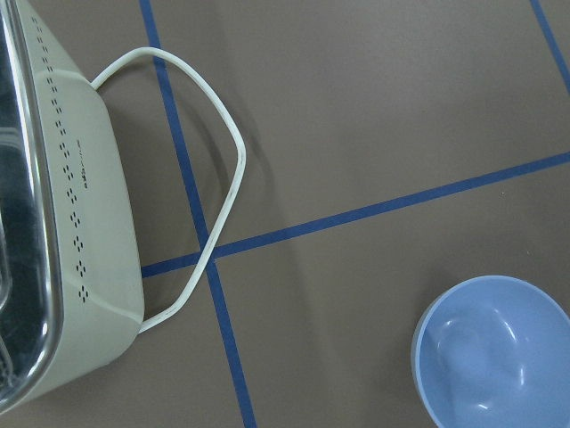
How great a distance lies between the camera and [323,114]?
40.1 cm

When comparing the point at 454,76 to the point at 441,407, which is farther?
the point at 454,76

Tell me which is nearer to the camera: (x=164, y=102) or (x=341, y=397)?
(x=341, y=397)

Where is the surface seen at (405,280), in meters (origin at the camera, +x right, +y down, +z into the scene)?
(0.110, 0.059, 0.377)

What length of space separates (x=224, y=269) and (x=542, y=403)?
0.931ft

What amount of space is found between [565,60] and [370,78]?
0.703 feet

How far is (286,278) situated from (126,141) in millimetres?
193

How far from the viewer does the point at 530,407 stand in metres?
0.337

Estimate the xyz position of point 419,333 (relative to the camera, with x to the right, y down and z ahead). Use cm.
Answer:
(10.2, 8.9, 31.2)

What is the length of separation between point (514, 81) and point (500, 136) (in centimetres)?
6.4

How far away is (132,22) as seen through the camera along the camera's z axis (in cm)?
40.2

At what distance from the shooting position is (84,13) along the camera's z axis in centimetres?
40.0

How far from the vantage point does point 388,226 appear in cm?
38.5

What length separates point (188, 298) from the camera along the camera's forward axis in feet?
1.171

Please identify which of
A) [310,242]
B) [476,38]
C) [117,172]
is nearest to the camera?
[117,172]

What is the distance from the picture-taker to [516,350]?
0.353 metres

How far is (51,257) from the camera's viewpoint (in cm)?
18.6
